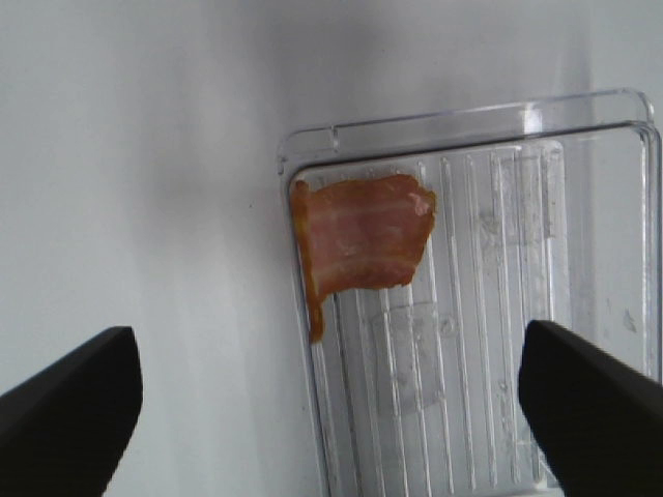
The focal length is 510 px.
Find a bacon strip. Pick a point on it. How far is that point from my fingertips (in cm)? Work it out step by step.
Where the fingertips would meet: at (329, 360), depth ~ 12.1 cm
Bacon strip: at (363, 230), depth ~ 22.5 cm
Forward = object depth - fingertip depth = 22.5 - 12.1 = 10.4 cm
Right of the fingertips ~ 1.5 cm
Down from the fingertips ~ -3.0 cm
Total distance = sqrt(forward**2 + right**2 + down**2) = sqrt(10.4**2 + 1.5**2 + (-3.0)**2) = 10.9 cm
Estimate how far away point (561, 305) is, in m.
0.248
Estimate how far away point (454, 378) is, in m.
0.249
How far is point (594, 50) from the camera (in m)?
0.232
